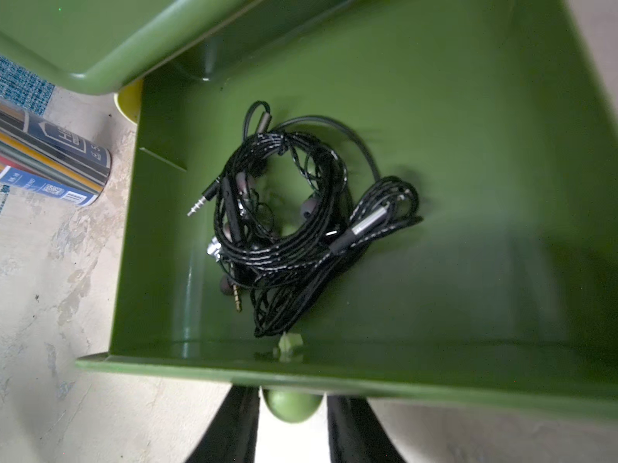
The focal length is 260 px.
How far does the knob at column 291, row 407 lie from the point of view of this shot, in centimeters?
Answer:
8.8
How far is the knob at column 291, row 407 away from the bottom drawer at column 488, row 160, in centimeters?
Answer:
11.0
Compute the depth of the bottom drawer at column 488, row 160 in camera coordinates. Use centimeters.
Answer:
10.2
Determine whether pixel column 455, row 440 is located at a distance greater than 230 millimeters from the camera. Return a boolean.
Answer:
False
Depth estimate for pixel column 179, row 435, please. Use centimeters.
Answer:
16.0
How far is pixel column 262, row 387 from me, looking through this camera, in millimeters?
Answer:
81
